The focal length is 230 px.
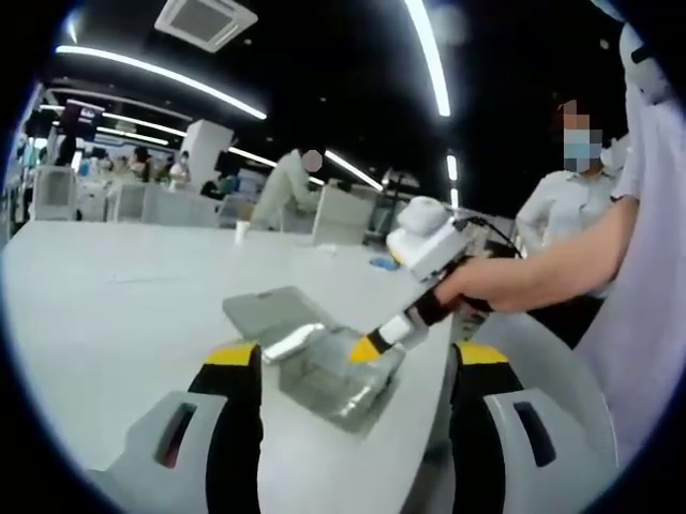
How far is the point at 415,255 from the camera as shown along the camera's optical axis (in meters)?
0.219

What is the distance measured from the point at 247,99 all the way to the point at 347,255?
157.77 inches

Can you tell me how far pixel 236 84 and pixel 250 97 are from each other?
1.598 ft

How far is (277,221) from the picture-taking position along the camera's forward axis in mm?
1674

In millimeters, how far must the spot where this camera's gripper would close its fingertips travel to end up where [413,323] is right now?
100

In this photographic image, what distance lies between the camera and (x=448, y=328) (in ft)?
1.871

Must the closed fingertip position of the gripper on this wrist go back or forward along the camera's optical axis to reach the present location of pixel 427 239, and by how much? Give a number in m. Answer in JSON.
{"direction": "forward", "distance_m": 0.094}

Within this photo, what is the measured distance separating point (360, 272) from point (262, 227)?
1.061 meters

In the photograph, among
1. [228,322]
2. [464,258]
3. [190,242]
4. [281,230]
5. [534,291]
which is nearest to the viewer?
[534,291]

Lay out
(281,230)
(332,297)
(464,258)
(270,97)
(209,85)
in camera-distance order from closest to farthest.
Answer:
(464,258), (332,297), (281,230), (209,85), (270,97)

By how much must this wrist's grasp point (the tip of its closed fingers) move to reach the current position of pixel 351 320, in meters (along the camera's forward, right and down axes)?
(0.375, 0.002, 0.110)

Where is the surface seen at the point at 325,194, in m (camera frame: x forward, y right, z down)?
(1.297, -0.151, -0.322)

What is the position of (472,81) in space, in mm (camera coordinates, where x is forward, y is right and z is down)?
(1894, 1455, -2020)

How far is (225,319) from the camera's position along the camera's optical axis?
35.0cm

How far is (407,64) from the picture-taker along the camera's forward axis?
203.1 centimetres

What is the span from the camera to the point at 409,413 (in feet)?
0.782

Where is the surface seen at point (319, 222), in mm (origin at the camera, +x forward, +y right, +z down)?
(1334, -185, -162)

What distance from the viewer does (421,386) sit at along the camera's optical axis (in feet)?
0.995

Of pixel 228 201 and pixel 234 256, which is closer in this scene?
pixel 234 256

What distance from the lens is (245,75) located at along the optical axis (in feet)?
8.493

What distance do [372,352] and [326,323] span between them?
165 mm

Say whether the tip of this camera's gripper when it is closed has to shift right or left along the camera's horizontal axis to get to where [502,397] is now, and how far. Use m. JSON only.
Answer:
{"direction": "right", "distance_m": 0.054}

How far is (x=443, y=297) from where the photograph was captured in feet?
0.644

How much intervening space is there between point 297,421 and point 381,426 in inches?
3.89

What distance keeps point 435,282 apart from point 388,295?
0.570 m

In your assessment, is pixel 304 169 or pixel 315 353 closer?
pixel 315 353

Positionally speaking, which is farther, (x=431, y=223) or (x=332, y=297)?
(x=332, y=297)
